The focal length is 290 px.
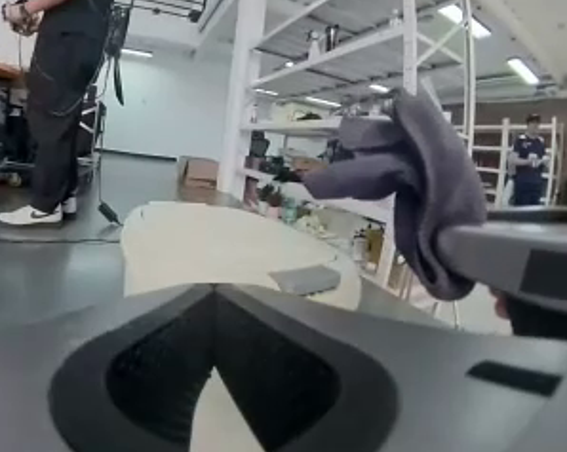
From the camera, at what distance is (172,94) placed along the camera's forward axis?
5016 mm

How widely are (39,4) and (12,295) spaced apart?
3.873 ft

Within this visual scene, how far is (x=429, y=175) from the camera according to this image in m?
0.144

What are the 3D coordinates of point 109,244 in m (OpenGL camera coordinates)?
(-0.754, -0.117, -1.147)

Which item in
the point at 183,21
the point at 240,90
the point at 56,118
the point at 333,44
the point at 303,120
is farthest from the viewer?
the point at 183,21

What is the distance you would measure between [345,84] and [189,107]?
13.506 feet

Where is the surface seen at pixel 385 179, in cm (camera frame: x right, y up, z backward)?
(5.9, 2.4, -16.6)

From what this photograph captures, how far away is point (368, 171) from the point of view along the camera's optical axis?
16.9 cm

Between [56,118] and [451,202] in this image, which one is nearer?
[451,202]

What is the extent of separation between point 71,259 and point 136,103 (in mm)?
5035

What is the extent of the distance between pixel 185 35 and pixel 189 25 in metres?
0.201

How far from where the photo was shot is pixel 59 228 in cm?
112.1

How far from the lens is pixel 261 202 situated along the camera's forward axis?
2.875 metres

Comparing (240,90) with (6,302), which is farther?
(240,90)

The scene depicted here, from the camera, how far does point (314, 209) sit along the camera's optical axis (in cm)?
289.2

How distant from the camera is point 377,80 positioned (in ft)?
6.519

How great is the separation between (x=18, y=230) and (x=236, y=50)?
8.486 ft

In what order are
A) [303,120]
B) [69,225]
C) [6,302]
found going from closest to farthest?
[6,302]
[69,225]
[303,120]

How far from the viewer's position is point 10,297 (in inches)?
23.74

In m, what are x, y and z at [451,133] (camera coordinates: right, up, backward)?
(0.091, 0.043, -0.143)

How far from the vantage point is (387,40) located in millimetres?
1210

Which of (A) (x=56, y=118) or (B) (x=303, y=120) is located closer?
(A) (x=56, y=118)

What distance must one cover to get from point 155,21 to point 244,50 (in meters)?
2.752
